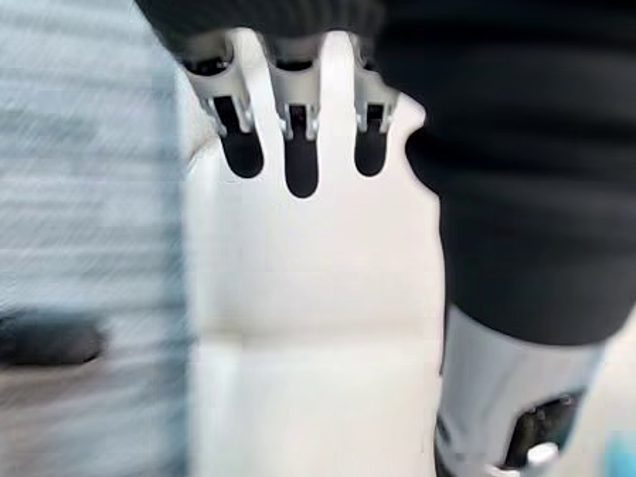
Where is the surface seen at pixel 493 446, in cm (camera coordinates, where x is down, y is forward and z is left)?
(3.7, 7.3, -3.2)

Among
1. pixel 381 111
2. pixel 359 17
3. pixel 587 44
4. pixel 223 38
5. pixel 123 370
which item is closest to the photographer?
pixel 587 44

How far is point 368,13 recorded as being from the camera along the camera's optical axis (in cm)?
7.2

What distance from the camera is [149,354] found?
0.569m

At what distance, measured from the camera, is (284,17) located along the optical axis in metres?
0.078

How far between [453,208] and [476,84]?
18 mm

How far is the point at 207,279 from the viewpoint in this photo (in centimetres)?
48.2

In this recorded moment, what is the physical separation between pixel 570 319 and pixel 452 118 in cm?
3.5

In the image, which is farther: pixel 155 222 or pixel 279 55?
pixel 155 222

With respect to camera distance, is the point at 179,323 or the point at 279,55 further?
the point at 179,323

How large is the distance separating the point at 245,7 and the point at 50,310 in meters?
0.564

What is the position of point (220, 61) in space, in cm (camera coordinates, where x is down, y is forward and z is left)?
(-5.0, 12.7, 2.7)

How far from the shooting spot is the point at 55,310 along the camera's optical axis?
0.535 m

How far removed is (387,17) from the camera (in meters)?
0.068

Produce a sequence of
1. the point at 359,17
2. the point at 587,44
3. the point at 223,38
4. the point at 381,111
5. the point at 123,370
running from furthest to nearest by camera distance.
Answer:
1. the point at 123,370
2. the point at 381,111
3. the point at 223,38
4. the point at 359,17
5. the point at 587,44

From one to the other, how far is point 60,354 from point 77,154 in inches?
10.10

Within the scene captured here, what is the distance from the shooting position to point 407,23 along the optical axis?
64 mm

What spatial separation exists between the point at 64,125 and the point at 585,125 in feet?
2.186

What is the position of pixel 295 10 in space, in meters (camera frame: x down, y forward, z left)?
(-0.039, 0.076, 0.004)

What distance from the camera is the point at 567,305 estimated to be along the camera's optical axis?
60mm

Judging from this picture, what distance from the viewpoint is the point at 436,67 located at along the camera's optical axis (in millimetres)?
62

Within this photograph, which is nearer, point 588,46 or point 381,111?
point 588,46

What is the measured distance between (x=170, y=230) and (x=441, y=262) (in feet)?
1.406
